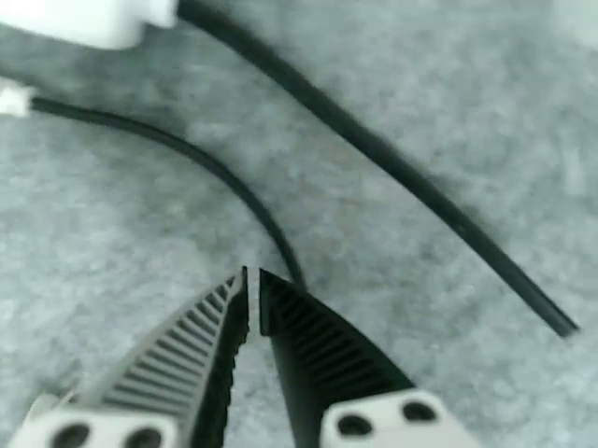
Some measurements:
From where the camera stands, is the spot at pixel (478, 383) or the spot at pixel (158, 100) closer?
the spot at pixel (158, 100)
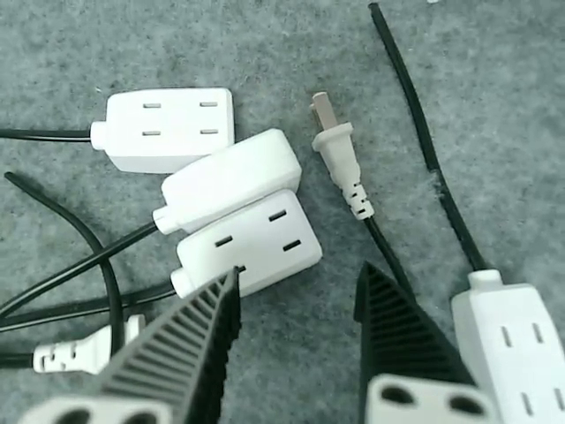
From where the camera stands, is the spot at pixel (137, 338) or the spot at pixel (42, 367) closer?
the spot at pixel (137, 338)
